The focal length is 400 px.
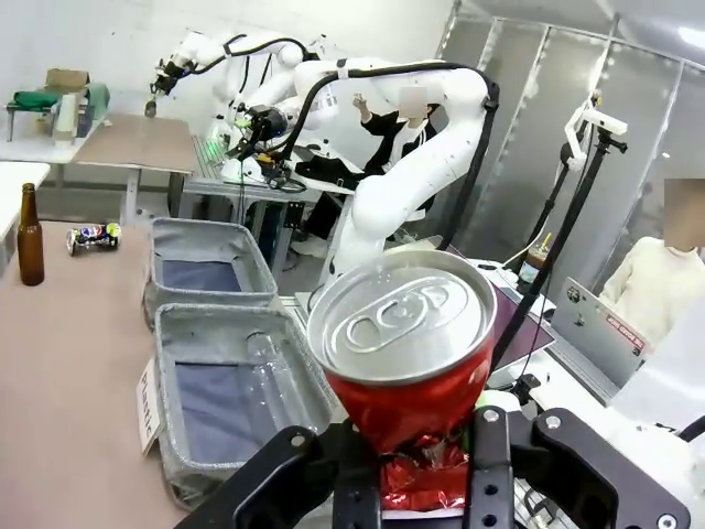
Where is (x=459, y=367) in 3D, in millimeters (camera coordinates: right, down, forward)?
(25, 22, 87)

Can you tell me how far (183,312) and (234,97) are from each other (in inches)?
63.91

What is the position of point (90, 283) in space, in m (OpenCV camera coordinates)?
(-0.487, 0.025, 0.633)

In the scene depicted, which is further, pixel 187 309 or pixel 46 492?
pixel 187 309

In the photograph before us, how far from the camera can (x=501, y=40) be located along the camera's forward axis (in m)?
2.310

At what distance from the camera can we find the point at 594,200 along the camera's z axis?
200.7cm

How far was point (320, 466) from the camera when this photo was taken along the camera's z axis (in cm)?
9.7

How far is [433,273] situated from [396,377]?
0.113 feet

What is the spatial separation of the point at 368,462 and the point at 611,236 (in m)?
2.368

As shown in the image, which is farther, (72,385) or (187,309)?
(187,309)

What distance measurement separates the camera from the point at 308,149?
2055 millimetres

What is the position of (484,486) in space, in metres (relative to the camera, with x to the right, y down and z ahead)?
(0.031, 0.050, 0.080)

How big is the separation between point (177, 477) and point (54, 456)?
0.174m

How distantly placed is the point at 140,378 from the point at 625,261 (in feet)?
5.328

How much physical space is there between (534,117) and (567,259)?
913mm

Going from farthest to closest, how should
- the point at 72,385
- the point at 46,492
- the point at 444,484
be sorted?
the point at 72,385, the point at 46,492, the point at 444,484

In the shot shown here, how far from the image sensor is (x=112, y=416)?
436mm

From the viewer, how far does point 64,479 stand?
1.075ft

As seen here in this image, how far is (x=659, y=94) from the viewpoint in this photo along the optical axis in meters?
1.593

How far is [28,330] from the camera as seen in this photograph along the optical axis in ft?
1.567

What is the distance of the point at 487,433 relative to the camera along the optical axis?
0.318ft

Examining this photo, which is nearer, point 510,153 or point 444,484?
point 444,484

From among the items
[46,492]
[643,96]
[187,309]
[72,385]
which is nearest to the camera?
[46,492]
